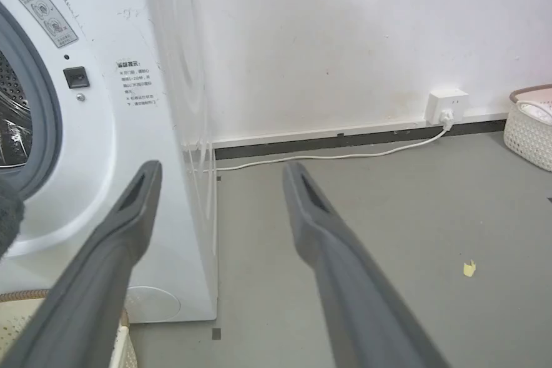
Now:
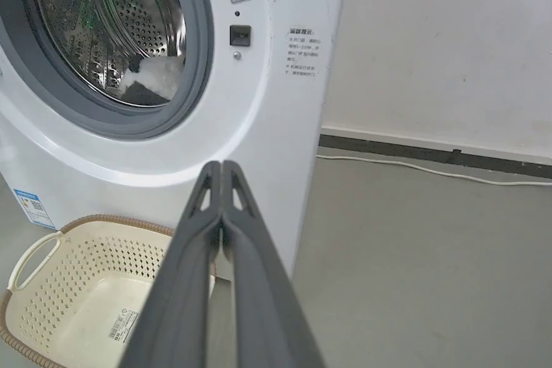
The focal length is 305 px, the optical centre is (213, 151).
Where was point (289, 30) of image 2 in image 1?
[116, 65]
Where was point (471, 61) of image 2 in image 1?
[328, 56]
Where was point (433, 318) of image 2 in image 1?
hidden
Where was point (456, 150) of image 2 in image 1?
[340, 134]
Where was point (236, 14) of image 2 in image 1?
[66, 57]
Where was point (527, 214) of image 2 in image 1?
[409, 174]
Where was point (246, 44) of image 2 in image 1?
[86, 84]
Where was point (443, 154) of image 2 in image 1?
[330, 140]
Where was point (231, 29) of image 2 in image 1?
[65, 73]
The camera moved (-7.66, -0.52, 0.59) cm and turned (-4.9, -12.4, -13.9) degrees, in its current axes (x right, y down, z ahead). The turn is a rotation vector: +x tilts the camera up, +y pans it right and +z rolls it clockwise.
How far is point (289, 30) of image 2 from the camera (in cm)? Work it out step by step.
In image 1: (116, 65)
Lens distortion: small
With the camera's turn undone = (116, 65) rotated by (4.9, 12.4, 13.9) degrees = (209, 27)
Parallax in x = 209 - 289 = -80 px
Pixels from centre = 209 - 213 = -4 px
Depth = (focal length × move right - pixels from centre × move ahead) / parallax = (305 × (-7.66) - (-4) × 0.59) / (-80) = (-2336.3 - (-2.36)) / (-80) = -2333.94 / (-80) = 29.2 cm
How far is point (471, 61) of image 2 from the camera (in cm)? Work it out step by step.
In image 1: (328, 56)
Lens distortion: too large to triangulate
Estimated depth ≈ 69.4 cm
